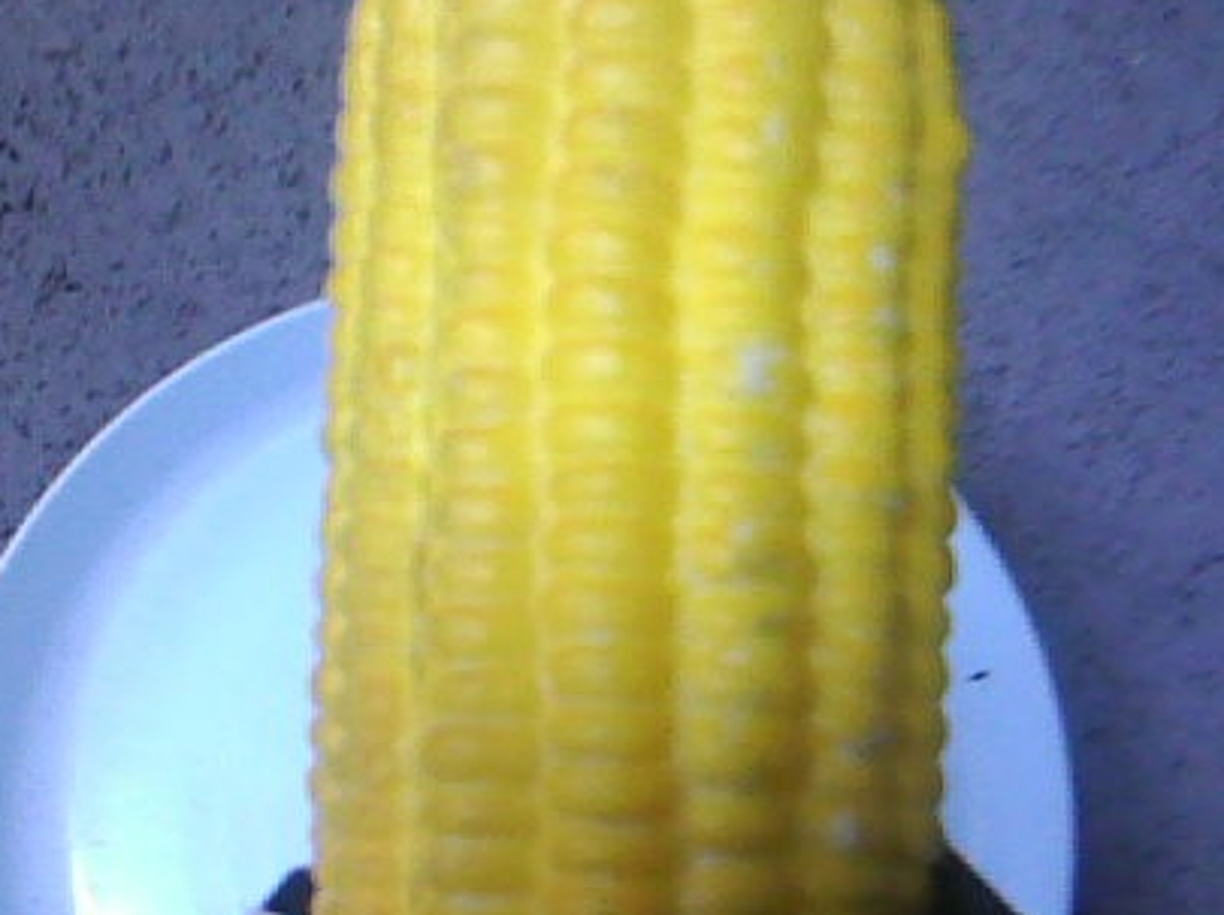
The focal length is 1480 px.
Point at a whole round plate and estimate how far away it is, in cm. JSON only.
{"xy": [119, 756], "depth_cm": 25.9}
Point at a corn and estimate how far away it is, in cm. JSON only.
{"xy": [630, 735], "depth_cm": 8.6}
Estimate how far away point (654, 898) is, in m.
0.09
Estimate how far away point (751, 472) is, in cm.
8.8
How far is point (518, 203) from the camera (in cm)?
9.1
